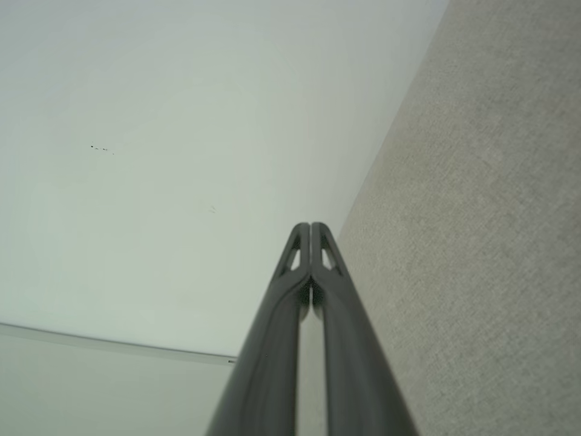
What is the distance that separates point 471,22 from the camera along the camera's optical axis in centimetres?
24.5

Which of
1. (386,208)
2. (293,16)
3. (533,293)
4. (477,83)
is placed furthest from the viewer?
(293,16)

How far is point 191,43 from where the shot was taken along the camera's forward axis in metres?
0.52

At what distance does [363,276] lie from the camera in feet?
1.14

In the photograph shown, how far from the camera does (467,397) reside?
0.17 m

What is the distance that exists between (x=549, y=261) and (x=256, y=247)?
668mm

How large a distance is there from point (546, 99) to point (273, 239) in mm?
636

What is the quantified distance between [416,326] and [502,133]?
0.15 metres

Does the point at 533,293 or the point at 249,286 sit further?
the point at 249,286

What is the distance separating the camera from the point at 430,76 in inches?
11.74

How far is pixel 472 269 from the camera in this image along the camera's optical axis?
18.3 centimetres

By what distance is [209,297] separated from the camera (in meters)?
0.87

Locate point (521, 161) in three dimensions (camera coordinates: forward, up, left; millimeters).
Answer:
(164, 33, -135)

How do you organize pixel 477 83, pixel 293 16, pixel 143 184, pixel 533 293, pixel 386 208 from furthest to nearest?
pixel 143 184
pixel 293 16
pixel 386 208
pixel 477 83
pixel 533 293

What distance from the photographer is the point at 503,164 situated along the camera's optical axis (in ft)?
0.58

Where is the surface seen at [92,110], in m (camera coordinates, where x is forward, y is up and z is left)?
(0.564, 0.200, 0.369)

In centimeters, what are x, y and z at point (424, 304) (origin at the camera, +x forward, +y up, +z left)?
(22.2, -6.6, -10.2)

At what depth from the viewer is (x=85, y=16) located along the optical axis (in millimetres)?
480

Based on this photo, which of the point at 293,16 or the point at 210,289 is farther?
the point at 210,289

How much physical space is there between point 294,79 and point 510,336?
20.62 inches

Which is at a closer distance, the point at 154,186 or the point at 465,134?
the point at 465,134

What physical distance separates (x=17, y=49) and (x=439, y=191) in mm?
690

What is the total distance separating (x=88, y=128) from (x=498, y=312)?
69.5 centimetres
